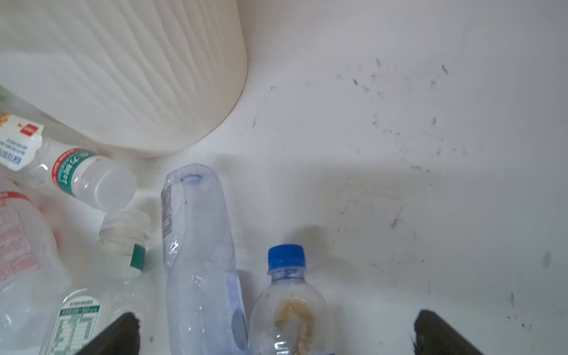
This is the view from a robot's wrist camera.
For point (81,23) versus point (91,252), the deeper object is point (91,252).
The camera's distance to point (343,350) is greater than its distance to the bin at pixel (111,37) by 45 mm.
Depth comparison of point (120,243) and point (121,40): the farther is point (120,243).
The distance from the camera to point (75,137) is 259 mm.
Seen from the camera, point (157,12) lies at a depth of 185 mm.
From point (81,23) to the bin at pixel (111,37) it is 18 mm.
